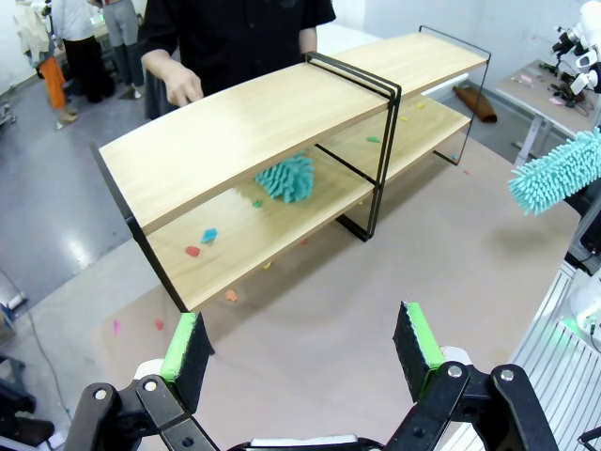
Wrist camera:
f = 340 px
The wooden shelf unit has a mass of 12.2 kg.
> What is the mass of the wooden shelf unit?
12.2 kg
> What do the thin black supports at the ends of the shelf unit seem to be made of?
They seem to be made of black-painted metal.
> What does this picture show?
It shows a robot gripper facing a wooden shelf unit littered with colourful scraps, with fluffy teal dusters nearby and a person standing behind it.
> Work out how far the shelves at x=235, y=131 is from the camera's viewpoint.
Approx. 1.4 feet
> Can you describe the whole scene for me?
A two-level wooden shelf unit with black frames stands on a tan surface, with small colourful scraps scattered on and around it. A fluffy teal duster head is on the lower level and another is off to the right, while two gripper fingers with green tips reach in from the bottom. A person in a black shirt stands behind the shelves, and more people are in the background.
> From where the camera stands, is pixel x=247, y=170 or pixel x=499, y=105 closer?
Pixel x=247, y=170
